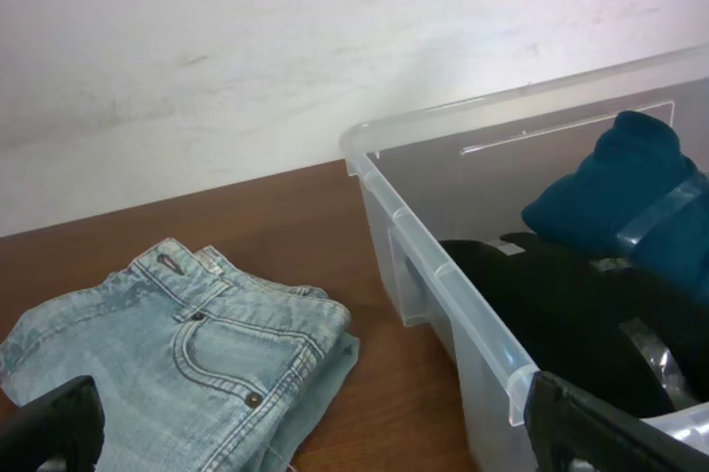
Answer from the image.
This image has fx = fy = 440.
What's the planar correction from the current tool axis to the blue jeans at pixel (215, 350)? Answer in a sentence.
Move the gripper 2.8 in to the left and 5.0 in down.
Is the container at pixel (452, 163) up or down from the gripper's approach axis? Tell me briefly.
It's down.
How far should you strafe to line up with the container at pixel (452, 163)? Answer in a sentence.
The left/right displacement of the container at pixel (452, 163) relative to the tool tip is 4.3 in to the right.
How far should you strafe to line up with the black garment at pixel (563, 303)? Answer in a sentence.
The left/right displacement of the black garment at pixel (563, 303) relative to the tool tip is 5.4 in to the right.
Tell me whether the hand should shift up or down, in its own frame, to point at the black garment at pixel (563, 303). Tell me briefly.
The gripper should go down.
